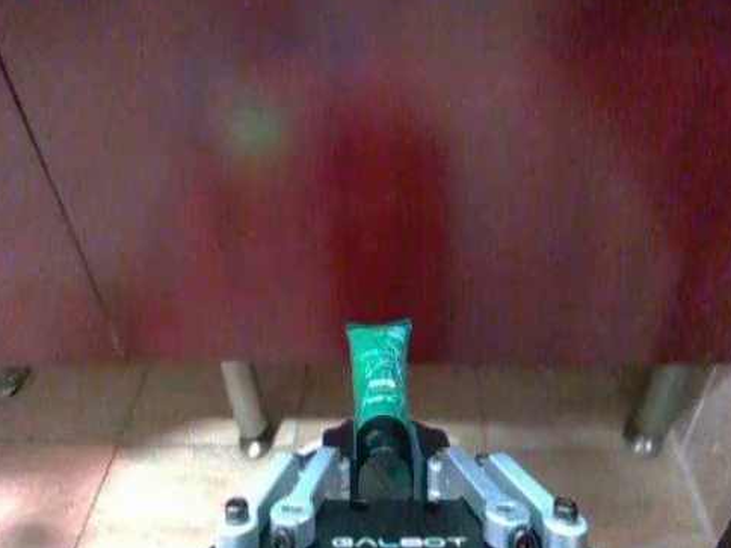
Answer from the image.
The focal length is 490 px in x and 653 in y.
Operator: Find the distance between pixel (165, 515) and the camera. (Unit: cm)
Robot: around 76.5 centimetres
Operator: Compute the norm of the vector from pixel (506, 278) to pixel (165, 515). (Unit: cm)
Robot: around 59.2 centimetres
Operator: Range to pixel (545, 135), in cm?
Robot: around 47.4 centimetres
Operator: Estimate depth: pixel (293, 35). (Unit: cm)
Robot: around 43.9 centimetres
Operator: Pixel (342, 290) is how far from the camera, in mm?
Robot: around 580 millimetres
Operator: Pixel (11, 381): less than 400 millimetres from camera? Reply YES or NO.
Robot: NO
